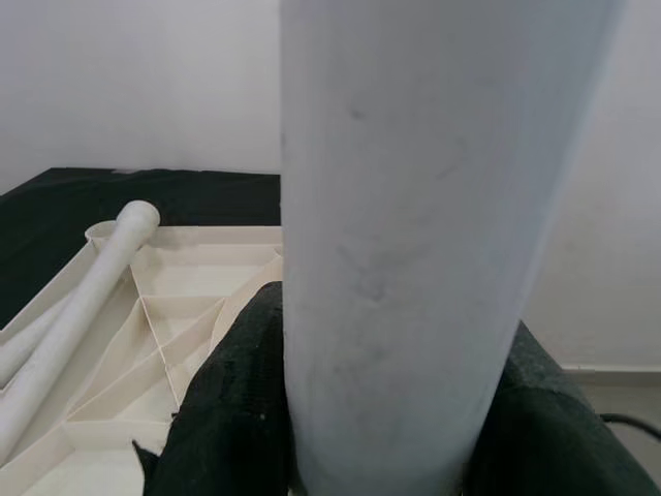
Does the camera see the spot at (163, 289) from a shorter distance than the spot at (432, 347)?
Answer:
no
What depth does the camera see the spot at (145, 240) at? Roughly is fine. Write numbers in words.
Answer:
forty-four centimetres
What's the depth to the spot at (322, 402)? Roughly is fine. Write numbers in words.
Answer:
six centimetres
Find the distance between the spot at (599, 300) and the camera. Roughly is fine. Write numbers in words.
Answer:
eighty-two centimetres
So how far away from us is the spot at (350, 458) in this picture? Roughly is fine. Write numbers in words.
Answer:
six centimetres
